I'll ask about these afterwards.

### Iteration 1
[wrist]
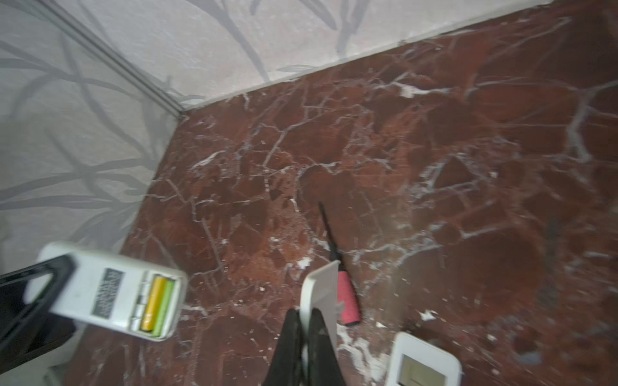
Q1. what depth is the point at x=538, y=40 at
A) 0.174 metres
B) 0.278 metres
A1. B) 0.278 metres


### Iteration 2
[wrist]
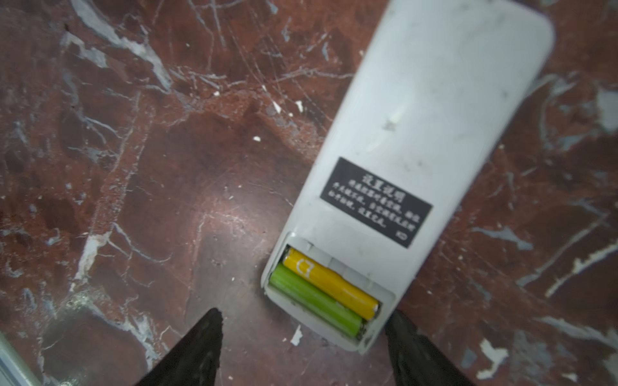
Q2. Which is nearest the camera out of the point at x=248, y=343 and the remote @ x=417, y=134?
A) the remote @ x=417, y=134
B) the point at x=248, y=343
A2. A) the remote @ x=417, y=134

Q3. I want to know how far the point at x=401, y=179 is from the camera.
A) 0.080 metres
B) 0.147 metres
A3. A) 0.080 metres


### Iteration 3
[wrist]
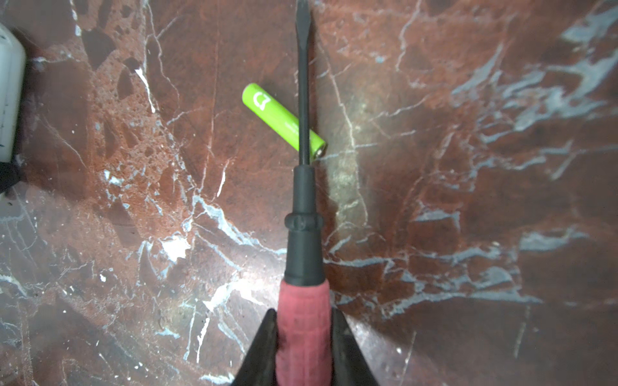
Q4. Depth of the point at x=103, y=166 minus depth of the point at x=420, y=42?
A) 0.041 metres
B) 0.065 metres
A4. B) 0.065 metres

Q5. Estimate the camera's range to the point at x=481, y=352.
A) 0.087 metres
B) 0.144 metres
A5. A) 0.087 metres


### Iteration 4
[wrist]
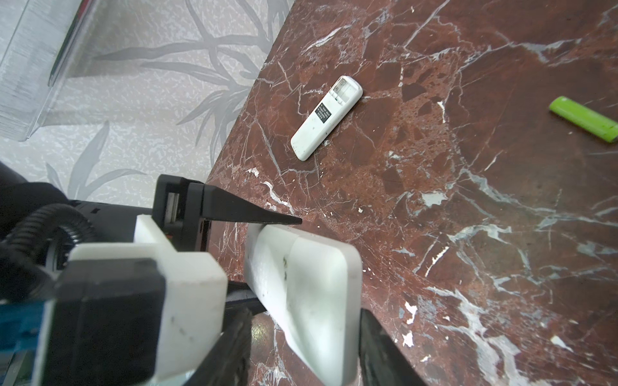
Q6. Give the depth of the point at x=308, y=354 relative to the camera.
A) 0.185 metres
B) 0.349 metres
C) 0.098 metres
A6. C) 0.098 metres

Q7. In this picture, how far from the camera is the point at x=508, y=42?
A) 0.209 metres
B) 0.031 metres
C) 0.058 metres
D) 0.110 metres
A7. A) 0.209 metres

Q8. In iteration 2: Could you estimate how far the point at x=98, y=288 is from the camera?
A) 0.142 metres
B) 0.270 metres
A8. A) 0.142 metres

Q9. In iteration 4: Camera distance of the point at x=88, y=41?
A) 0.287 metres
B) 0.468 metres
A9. B) 0.468 metres


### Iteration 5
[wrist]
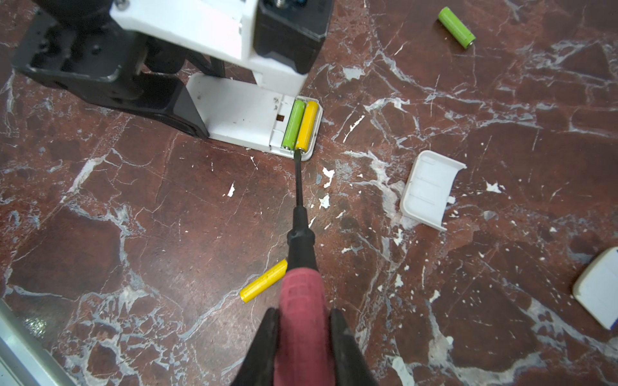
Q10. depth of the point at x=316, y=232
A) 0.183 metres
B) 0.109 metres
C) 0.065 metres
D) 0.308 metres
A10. A) 0.183 metres

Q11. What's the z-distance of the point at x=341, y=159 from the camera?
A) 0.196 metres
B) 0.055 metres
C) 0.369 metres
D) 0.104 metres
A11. A) 0.196 metres

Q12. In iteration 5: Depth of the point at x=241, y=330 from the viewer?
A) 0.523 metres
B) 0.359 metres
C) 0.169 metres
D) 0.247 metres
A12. C) 0.169 metres

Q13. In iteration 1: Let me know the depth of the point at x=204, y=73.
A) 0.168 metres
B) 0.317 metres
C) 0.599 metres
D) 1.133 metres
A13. C) 0.599 metres

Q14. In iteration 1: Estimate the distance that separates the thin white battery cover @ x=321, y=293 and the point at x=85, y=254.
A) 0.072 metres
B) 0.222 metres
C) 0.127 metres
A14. B) 0.222 metres

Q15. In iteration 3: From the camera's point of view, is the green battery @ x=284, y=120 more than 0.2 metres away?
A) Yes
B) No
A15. B) No

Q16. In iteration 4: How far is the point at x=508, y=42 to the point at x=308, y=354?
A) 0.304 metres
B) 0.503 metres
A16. A) 0.304 metres

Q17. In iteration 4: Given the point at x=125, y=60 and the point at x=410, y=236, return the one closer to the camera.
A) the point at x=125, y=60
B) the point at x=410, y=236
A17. B) the point at x=410, y=236

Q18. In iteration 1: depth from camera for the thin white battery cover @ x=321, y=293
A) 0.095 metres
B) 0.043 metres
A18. A) 0.095 metres

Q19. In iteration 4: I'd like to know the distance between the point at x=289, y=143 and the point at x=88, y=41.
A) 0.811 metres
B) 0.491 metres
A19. B) 0.491 metres

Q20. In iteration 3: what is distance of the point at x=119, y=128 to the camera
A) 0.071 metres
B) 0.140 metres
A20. B) 0.140 metres

